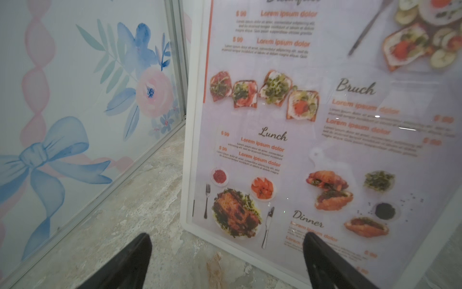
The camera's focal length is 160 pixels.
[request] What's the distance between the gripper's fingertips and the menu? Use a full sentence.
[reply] The gap from the gripper tips to the menu is around 9.9 cm.
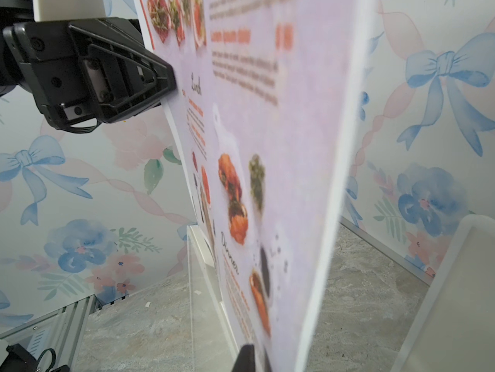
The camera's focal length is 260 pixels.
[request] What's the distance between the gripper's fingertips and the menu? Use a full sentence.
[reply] The gap from the gripper tips to the menu is around 9.3 cm.
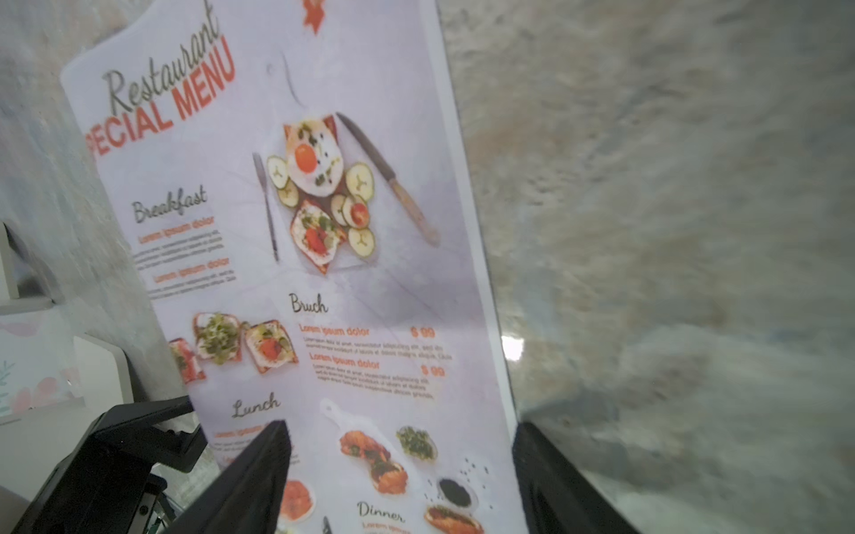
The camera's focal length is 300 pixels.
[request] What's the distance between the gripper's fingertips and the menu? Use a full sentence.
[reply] The gap from the gripper tips to the menu is around 11.0 cm.
